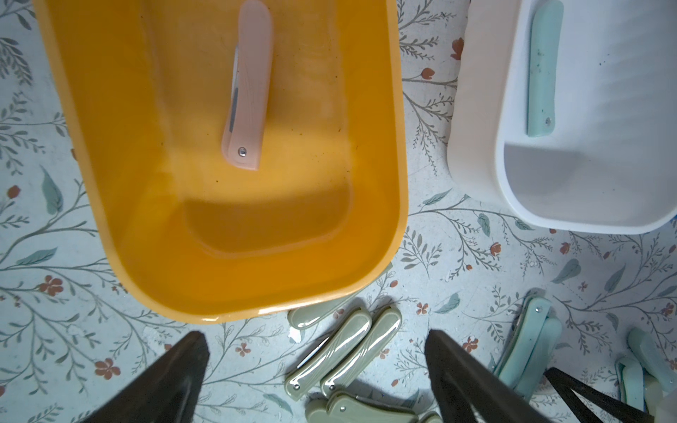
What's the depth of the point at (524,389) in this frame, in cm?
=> About 24.0 cm
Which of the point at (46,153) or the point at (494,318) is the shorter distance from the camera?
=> The point at (46,153)
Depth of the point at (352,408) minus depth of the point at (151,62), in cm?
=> About 5.4 cm
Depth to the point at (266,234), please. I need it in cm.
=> About 19.1 cm
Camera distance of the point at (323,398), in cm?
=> About 22.4 cm
